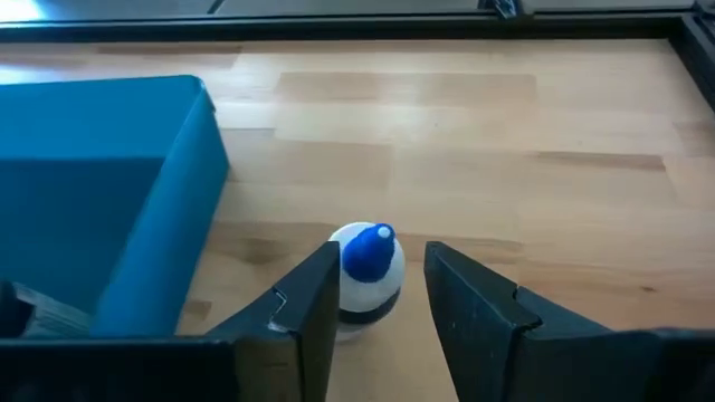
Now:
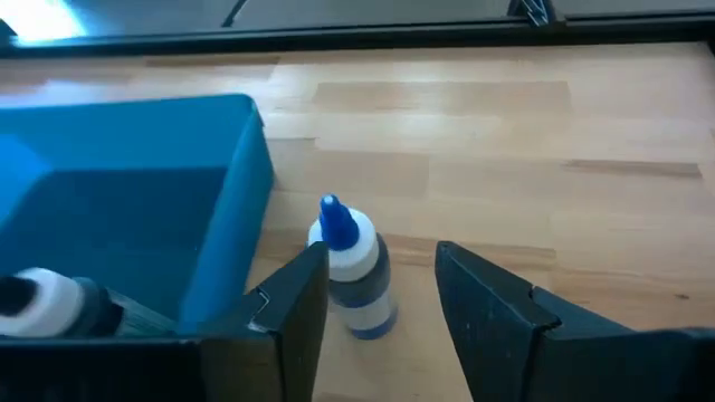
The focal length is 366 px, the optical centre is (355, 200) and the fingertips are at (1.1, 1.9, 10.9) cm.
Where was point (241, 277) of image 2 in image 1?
[185, 273]
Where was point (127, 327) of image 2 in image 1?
[38, 327]
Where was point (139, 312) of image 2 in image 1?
[54, 310]
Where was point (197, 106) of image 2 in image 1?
[140, 88]
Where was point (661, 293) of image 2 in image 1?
[628, 285]
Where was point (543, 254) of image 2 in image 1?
[509, 246]
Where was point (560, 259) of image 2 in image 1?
[526, 252]
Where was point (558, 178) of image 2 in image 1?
[524, 170]
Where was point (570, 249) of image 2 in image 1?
[536, 242]
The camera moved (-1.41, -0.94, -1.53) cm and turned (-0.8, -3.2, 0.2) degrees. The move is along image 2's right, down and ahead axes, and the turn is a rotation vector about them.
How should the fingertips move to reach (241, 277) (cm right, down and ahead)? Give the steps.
Match in image 1: (185, 273)
Lens distortion: small
Corrected for the turn = (185, 273) rotated by (0.8, 3.2, -0.2) degrees = (210, 267)
Disparity in x = 210 - 241 = -31 px
Pixels from centre = 210 - 355 = -145 px
Depth = (focal length * move right - pixels from centre * move ahead) / disparity = (366 * (-1.41) - (-145) * (-1.53)) / (-31) = (-516.06 - 221.85) / (-31) = -737.91 / (-31) = 23.8 cm
Right of the camera = (x - centre x) * depth / focal length = (241 - 355) * 23.8 / 366 = -7.4 cm
Down from the camera = (y - centre y) * depth / focal length = (277 - 200) * 23.8 / 366 = 5.0 cm
Offset = (right, down, depth) - fingertips = (-7.4, 5.0, 23.8) - (1.1, 1.9, 10.9) = (-8.5, 3.1, 12.9) cm
Is that point where the fingertips would close? no
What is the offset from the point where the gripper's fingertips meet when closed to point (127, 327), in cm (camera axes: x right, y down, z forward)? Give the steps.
Match in image 1: (38, 327)
Lens distortion: small
Corrected for the turn = (38, 327) rotated by (0.8, 3.2, -0.2) degrees = (74, 317)
Disparity in x = 74 - 127 = -53 px
Pixels from centre = 74 - 355 = -281 px
Depth = (focal length * move right - pixels from centre * move ahead) / disparity = (366 * (-1.41) - (-281) * (-1.53)) / (-53) = (-516.06 - 429.93) / (-53) = -945.99 / (-53) = 17.8 cm
Right of the camera ~ -11.2 cm
Down from the camera ~ 6.3 cm
Offset = (right, down, depth) - fingertips = (-11.2, 6.3, 17.8) - (1.1, 1.9, 10.9) = (-12.3, 4.4, 6.9) cm
Is that point where the fingertips would close? no
